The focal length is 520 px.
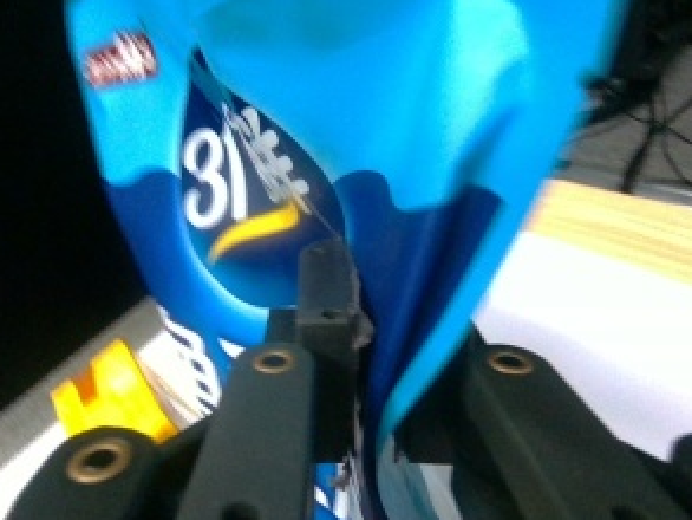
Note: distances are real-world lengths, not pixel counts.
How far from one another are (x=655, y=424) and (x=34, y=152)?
104.9 centimetres

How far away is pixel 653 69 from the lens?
1406 mm

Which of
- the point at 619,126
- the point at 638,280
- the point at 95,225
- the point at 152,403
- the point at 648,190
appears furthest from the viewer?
the point at 619,126

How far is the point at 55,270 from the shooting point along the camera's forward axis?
3.479 ft

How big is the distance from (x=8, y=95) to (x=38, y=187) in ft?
0.592

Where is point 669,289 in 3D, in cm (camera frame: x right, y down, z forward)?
(18.2, 1.7, 30.1)

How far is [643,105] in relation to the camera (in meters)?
1.429

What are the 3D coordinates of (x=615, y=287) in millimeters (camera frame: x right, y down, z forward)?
(158, 16, 313)

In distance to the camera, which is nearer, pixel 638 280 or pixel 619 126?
pixel 638 280

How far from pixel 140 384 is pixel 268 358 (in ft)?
0.548

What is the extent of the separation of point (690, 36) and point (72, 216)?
1699 mm

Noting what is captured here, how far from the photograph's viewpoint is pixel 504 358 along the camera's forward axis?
0.075 meters

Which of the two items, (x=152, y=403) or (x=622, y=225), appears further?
(x=622, y=225)

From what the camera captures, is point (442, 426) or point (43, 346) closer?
point (442, 426)

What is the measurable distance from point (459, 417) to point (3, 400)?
4.373 feet

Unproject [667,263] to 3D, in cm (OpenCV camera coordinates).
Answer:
(20.1, 0.2, 33.6)

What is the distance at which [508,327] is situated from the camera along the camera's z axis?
316 mm

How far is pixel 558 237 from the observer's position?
379 millimetres

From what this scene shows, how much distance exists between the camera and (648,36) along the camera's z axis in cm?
137.7

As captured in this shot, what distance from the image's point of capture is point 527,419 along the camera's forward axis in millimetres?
62

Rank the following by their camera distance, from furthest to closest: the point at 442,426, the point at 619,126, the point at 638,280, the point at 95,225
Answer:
the point at 619,126
the point at 95,225
the point at 638,280
the point at 442,426

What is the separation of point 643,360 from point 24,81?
1.016m

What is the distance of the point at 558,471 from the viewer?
5.4 cm
